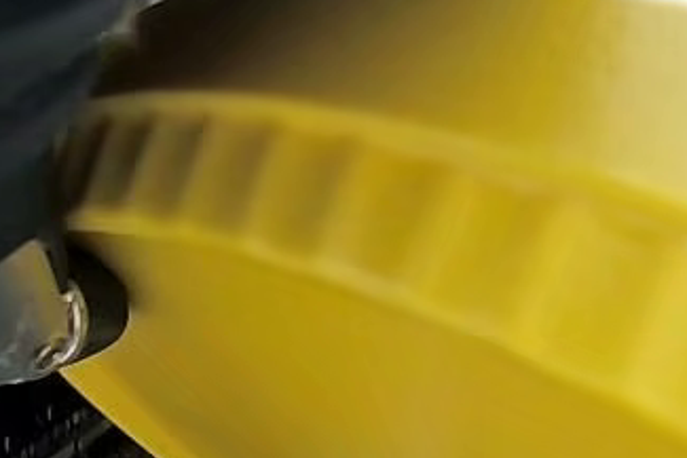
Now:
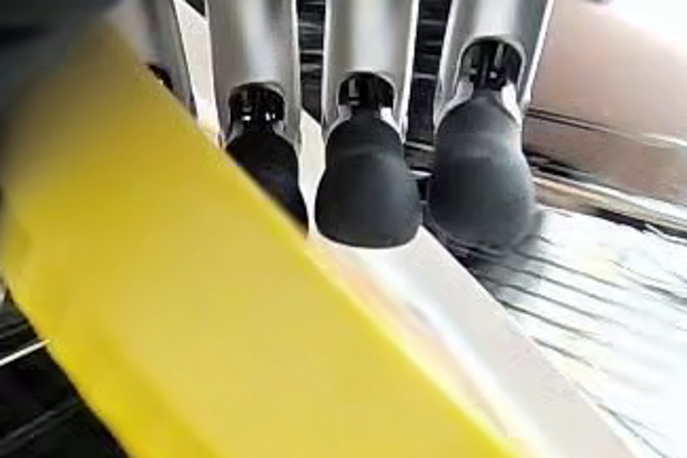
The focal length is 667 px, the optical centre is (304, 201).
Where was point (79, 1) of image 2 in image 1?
on the gripper
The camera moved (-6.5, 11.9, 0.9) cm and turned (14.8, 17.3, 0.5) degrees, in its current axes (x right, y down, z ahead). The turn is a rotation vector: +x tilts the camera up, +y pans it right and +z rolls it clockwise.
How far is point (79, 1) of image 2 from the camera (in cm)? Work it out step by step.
Match in image 1: it moves with the camera, so can't triangulate
Estimated depth ≈ 7.0 cm
